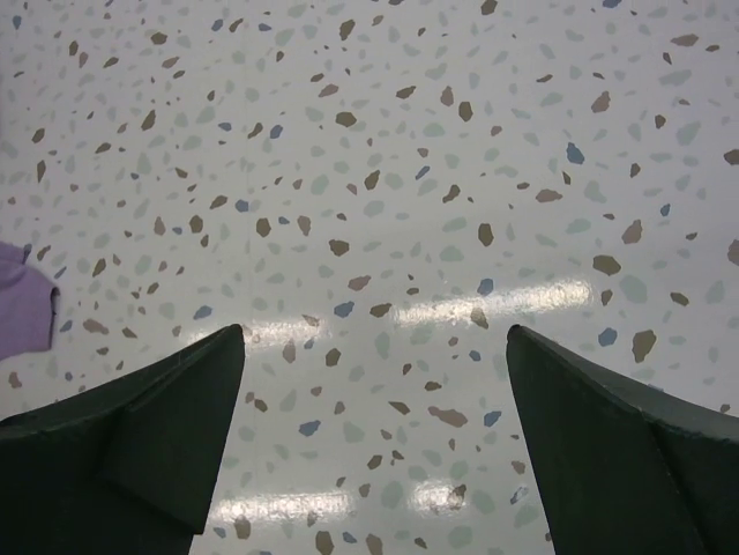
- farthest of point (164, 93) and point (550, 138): point (164, 93)
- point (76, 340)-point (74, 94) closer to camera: point (76, 340)
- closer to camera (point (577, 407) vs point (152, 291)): point (577, 407)
